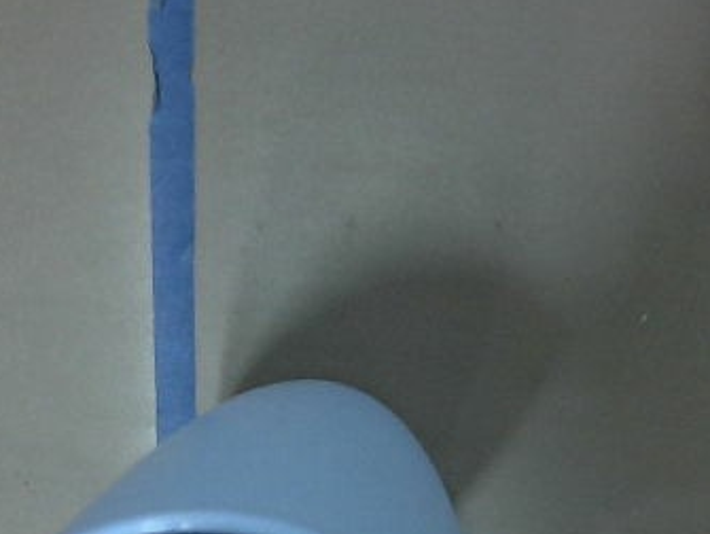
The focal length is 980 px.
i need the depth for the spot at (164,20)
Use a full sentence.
The camera sees the spot at (164,20) at a depth of 240 mm.
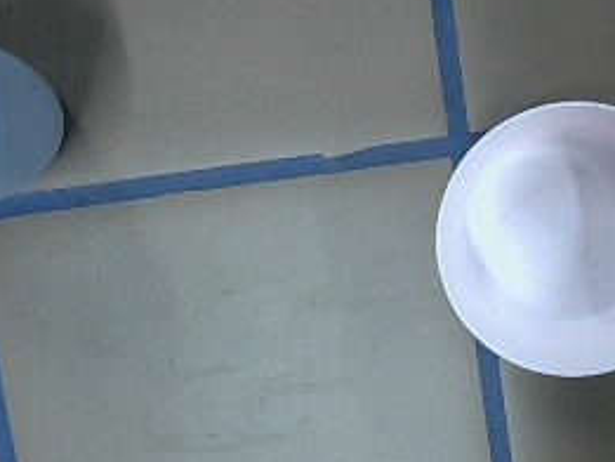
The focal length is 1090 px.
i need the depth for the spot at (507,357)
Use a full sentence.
The camera sees the spot at (507,357) at a depth of 470 mm.
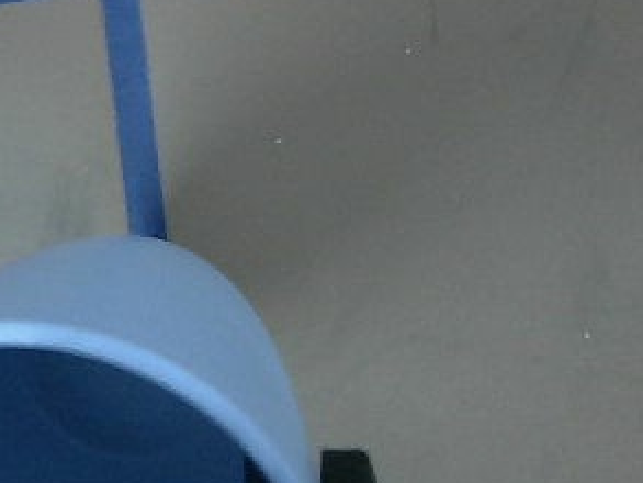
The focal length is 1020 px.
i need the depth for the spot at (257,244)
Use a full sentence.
The camera sees the spot at (257,244) at a depth of 264 mm.
